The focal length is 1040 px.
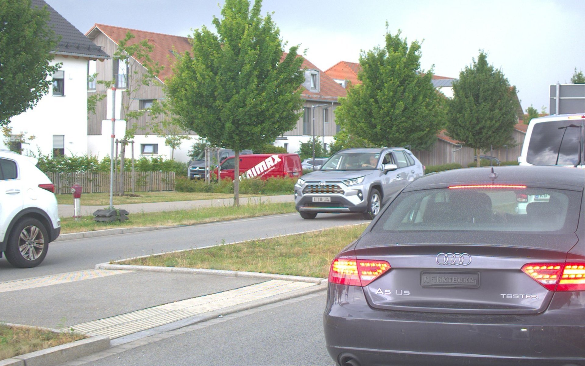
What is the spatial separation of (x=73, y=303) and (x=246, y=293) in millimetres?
1935

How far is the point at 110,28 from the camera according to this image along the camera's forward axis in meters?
68.5

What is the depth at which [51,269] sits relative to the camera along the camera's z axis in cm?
1443

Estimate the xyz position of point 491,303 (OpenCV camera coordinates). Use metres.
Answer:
(1.05, 0.64, 5.44)

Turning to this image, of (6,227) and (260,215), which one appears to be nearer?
(6,227)

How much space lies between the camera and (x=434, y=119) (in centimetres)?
4305

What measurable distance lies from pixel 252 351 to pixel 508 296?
340 centimetres

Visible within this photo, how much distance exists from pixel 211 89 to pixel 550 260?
2756 cm

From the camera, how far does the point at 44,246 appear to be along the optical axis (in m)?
14.4

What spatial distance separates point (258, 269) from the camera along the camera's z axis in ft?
43.0

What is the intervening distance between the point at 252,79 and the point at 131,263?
18819 millimetres

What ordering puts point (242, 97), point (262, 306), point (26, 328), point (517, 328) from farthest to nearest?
point (242, 97), point (262, 306), point (26, 328), point (517, 328)

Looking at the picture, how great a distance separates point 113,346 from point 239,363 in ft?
3.61

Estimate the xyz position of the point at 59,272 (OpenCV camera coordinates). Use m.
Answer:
(-3.09, 1.24, 13.94)

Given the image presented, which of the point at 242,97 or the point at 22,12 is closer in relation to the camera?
the point at 22,12

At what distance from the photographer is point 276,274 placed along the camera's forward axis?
12534 millimetres

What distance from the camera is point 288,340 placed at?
8733mm

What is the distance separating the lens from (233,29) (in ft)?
107

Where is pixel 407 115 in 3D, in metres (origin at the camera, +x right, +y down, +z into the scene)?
(4.80, -2.59, 42.67)

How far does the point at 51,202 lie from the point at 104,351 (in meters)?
6.81

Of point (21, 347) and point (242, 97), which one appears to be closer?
point (21, 347)

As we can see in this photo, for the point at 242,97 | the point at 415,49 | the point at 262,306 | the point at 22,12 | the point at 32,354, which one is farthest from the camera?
the point at 415,49

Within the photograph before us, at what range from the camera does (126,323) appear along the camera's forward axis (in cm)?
952
